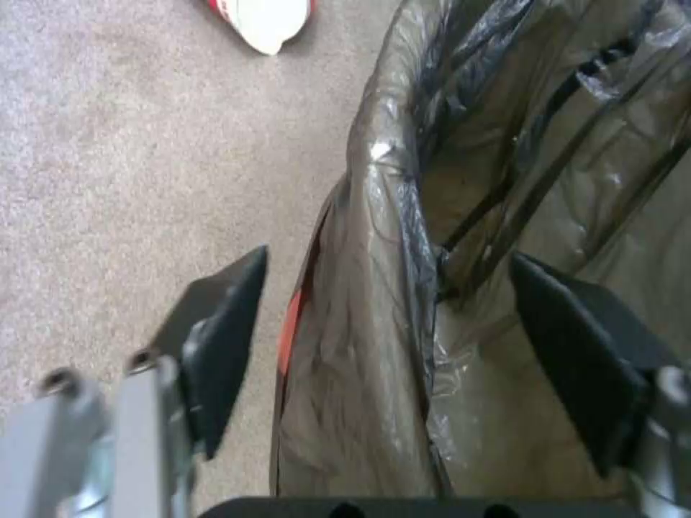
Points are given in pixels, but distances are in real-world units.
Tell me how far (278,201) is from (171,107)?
0.119 metres

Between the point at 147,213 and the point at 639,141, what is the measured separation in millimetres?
345

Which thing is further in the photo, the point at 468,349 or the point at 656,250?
the point at 468,349

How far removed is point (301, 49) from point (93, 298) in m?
0.290

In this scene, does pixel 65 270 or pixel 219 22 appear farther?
pixel 219 22

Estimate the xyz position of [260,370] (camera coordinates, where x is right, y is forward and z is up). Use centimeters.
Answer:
(-7.2, 29.6, -6.9)

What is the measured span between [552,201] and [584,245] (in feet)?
0.091

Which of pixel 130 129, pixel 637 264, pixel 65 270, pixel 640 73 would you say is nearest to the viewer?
pixel 640 73

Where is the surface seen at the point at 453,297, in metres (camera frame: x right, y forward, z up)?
(0.088, 0.290, -0.022)

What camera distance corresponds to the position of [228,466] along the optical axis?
0.268 metres

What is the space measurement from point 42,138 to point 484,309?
36.8 centimetres

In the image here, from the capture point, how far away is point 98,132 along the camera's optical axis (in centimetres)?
29.9

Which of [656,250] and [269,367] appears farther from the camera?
[269,367]

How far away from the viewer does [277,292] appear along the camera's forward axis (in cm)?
32.0

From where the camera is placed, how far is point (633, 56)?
0.177m

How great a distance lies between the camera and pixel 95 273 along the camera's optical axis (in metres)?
0.270

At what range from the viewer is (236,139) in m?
0.347

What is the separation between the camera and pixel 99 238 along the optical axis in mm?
277

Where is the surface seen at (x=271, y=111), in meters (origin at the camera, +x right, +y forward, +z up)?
(-0.078, 0.372, 0.119)

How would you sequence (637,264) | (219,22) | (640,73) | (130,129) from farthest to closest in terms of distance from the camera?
(219,22) > (130,129) > (637,264) > (640,73)

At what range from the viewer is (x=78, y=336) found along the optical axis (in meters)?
0.255

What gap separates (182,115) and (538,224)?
0.312 m

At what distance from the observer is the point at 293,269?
0.332 metres
